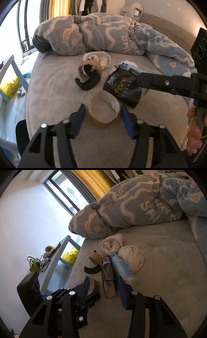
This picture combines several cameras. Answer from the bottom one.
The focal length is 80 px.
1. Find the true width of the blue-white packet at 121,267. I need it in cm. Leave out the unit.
2.3
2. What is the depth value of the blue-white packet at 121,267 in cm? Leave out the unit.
12.4
